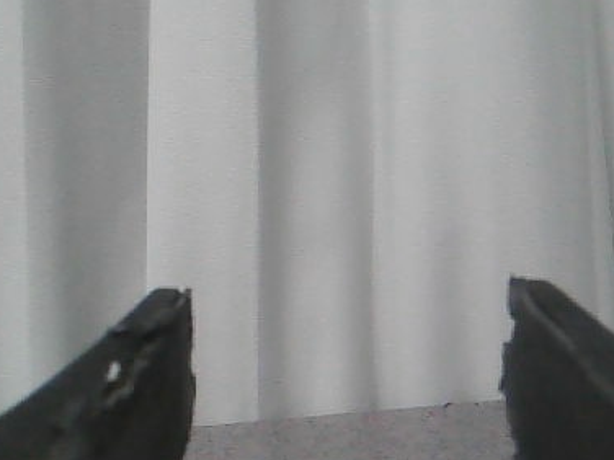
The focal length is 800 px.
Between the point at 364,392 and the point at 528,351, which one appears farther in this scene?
the point at 364,392

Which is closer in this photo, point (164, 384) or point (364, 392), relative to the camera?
point (164, 384)

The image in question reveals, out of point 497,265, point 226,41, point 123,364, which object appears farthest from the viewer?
point 497,265

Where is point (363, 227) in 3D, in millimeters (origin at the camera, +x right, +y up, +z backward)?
(45, 2, -645)

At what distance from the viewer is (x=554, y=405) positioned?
9.4 cm

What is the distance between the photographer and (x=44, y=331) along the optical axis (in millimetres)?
641

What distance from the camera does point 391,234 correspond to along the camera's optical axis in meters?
0.642

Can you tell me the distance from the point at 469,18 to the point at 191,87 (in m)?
0.217

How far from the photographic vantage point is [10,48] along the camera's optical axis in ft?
1.955

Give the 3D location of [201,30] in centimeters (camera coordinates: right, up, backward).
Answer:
(-7.9, 14.9, -59.2)

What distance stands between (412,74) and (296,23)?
3.84 inches

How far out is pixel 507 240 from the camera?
2.088ft

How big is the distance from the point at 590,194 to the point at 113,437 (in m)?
0.604

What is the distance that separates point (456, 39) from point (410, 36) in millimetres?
35

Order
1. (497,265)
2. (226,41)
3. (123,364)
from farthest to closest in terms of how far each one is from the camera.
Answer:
(497,265) → (226,41) → (123,364)

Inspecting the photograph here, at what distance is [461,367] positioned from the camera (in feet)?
2.179

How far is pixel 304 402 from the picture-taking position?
0.670 m

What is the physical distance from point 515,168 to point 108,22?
333 millimetres

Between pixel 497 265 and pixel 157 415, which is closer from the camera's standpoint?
pixel 157 415

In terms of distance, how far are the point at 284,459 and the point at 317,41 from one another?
31.1 centimetres

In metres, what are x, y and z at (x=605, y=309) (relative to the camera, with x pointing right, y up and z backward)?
(0.240, -0.063, -0.650)

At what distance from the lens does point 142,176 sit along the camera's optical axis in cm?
63.7

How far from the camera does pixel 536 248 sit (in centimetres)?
63.8
